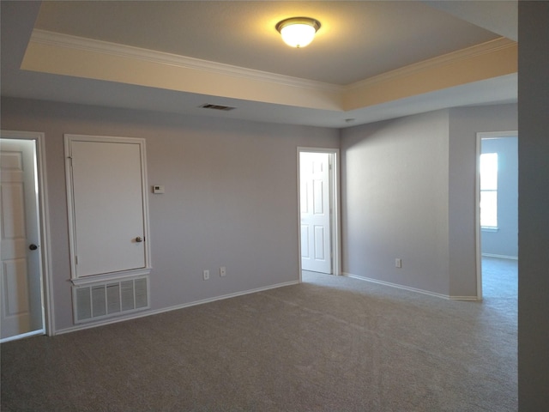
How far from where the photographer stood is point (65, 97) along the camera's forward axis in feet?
12.1

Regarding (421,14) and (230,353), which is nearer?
(421,14)

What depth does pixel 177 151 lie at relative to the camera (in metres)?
4.58

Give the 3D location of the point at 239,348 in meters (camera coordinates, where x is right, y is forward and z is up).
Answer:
(-0.31, 3.44, -1.28)

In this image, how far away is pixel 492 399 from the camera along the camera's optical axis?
2.56 meters

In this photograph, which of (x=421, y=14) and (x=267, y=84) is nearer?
(x=421, y=14)

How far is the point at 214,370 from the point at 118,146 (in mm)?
2561

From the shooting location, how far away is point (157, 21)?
2.72m

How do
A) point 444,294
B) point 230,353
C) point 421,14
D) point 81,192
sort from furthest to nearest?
point 444,294
point 81,192
point 230,353
point 421,14

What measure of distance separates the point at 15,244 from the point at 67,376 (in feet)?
5.59

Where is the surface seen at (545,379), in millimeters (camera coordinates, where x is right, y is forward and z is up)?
(1078, 1532, -692)

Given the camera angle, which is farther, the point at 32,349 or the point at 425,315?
the point at 425,315

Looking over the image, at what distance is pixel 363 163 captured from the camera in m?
5.73

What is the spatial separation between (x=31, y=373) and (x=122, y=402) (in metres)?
0.99

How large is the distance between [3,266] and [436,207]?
493cm

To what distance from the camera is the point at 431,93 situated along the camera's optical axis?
3863 mm

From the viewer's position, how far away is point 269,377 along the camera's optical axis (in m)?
2.93

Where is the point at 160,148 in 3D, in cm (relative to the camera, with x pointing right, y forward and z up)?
(-132, 446, 67)

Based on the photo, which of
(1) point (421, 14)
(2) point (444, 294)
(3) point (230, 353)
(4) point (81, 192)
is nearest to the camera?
(1) point (421, 14)

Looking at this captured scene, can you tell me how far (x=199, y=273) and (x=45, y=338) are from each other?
172 centimetres

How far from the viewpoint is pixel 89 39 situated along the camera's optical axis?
3.03m

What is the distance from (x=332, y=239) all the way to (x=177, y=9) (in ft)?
14.4

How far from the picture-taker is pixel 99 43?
10.1 ft
